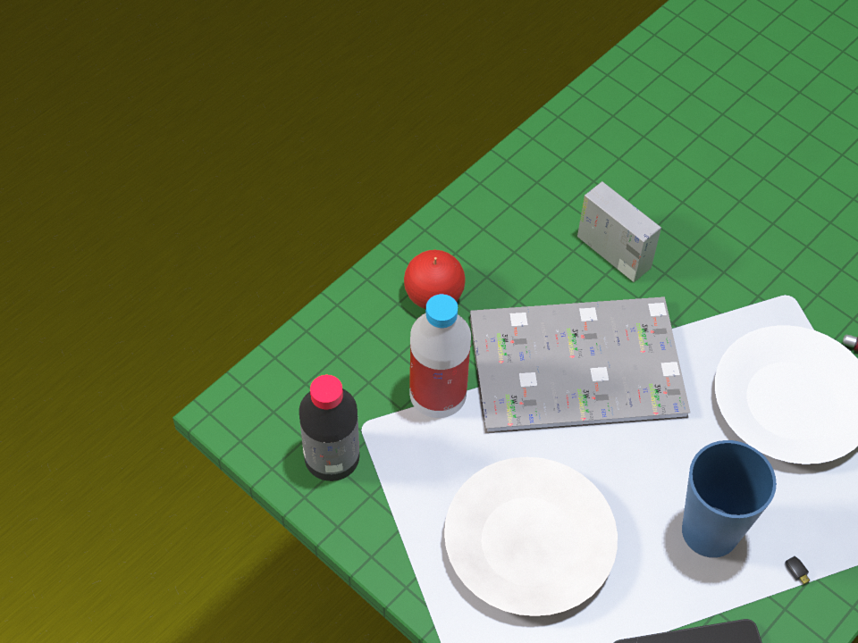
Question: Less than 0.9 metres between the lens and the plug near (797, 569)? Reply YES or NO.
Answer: NO

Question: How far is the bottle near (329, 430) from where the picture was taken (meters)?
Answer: 1.36 metres

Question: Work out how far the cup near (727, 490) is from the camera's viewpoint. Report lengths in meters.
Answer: 1.40 metres

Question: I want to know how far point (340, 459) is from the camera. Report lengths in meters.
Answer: 1.41 metres

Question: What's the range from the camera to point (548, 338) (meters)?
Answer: 1.53 metres

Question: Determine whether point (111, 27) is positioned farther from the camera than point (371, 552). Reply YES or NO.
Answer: YES

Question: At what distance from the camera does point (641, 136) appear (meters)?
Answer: 1.70 metres

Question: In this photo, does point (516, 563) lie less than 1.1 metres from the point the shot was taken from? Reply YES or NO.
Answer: NO

